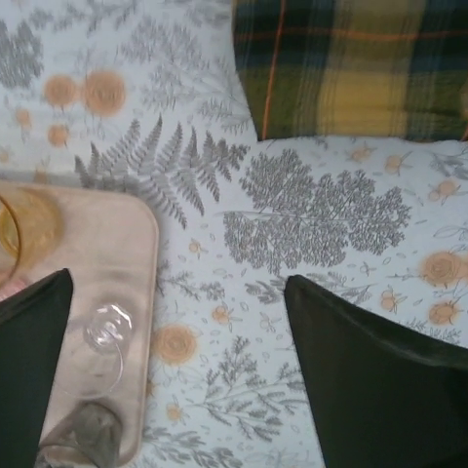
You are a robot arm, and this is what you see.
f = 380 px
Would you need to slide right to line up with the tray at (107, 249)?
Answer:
No
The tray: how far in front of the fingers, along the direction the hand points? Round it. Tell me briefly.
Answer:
Around 13 cm forward.
